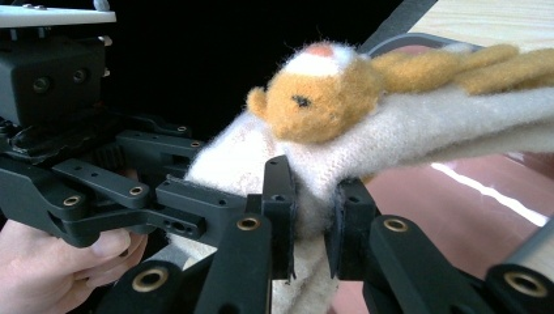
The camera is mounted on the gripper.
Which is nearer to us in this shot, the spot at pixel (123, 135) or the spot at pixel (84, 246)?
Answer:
The spot at pixel (84, 246) is the nearer one.
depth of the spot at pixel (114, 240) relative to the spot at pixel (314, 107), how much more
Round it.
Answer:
Roughly 5 cm farther from the camera.
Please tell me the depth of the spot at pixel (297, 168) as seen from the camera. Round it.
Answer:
Approximately 10 cm.
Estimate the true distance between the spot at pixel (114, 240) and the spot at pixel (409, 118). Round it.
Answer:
It comes to 14 cm.
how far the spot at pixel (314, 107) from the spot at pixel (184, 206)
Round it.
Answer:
About 7 cm, straight-line.
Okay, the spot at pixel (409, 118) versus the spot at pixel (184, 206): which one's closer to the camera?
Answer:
The spot at pixel (409, 118) sits closer.
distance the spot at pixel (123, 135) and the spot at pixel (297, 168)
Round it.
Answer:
About 11 cm apart.
